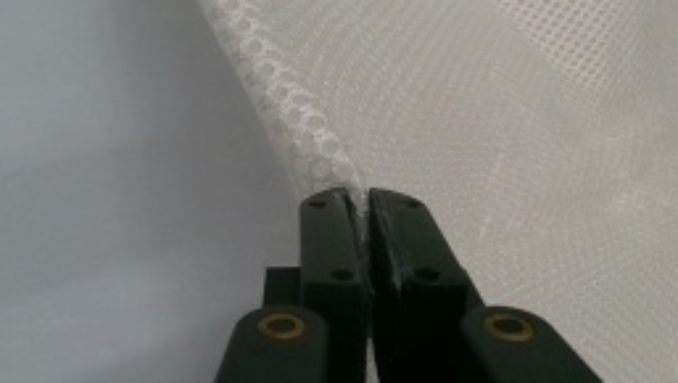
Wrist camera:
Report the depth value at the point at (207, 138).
About 159 mm.
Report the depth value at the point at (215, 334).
About 140 mm.
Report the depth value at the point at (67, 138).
About 138 mm.
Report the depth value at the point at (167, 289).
About 138 mm.
